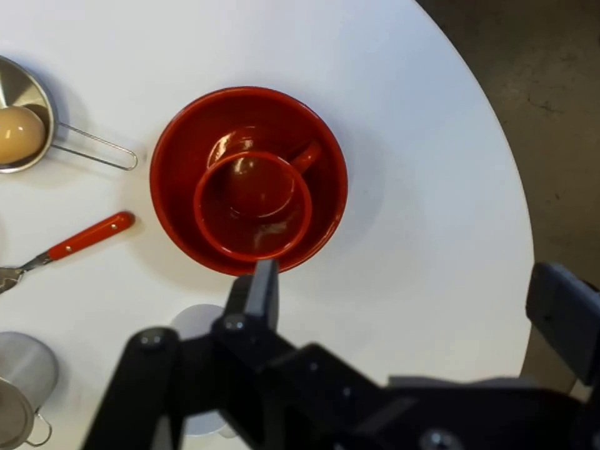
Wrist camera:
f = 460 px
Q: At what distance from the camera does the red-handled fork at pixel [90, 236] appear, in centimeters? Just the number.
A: 43.6
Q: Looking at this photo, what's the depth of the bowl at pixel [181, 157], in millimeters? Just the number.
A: 396
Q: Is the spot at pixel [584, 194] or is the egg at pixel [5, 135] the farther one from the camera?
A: spot at pixel [584, 194]
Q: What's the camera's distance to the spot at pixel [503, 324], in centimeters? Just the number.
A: 49.8
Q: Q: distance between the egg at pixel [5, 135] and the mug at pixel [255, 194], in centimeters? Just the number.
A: 20.8
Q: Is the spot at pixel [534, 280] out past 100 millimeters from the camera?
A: Yes
